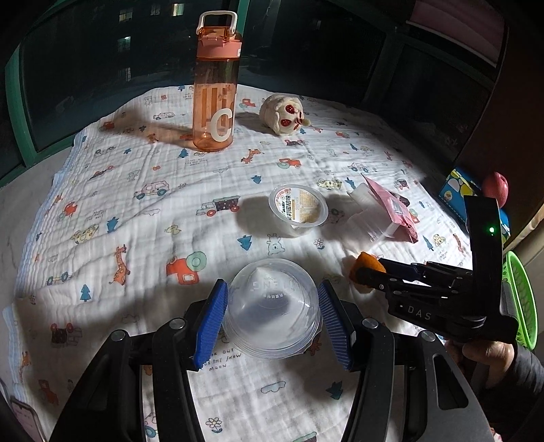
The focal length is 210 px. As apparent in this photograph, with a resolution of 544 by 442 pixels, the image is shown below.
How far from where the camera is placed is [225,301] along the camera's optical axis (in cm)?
11.9

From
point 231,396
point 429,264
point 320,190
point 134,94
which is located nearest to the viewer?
point 231,396

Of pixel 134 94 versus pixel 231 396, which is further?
pixel 134 94

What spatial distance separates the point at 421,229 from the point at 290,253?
10.15 inches

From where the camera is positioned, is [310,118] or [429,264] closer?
[429,264]

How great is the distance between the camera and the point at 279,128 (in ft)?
1.262

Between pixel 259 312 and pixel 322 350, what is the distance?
0.286ft

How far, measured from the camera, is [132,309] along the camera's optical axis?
0.156m

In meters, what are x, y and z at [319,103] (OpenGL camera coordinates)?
(0.158, 0.423, -0.588)

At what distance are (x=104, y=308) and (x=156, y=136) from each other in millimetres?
338

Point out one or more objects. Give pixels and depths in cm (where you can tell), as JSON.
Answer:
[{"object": "tall orange transparent water bottle", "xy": [215, 85]}, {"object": "white quilted cloth", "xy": [142, 238], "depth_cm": 20.5}, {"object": "cream-coloured round plush toy", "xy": [284, 113], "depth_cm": 35.9}, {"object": "green plastic basket", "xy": [522, 299]}, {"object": "empty clear plastic cup", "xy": [272, 306]}, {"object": "sealed clear plastic jelly cup", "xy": [298, 209]}]

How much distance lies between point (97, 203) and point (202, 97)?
21.8cm

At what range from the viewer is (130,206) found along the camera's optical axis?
0.229 metres

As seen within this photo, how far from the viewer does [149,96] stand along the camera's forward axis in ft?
1.179

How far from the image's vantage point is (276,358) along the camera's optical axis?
116 mm

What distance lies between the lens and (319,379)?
0.480 ft

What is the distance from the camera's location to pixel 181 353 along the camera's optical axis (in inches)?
2.38

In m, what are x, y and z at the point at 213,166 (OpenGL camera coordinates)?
(-0.090, 0.100, -0.304)
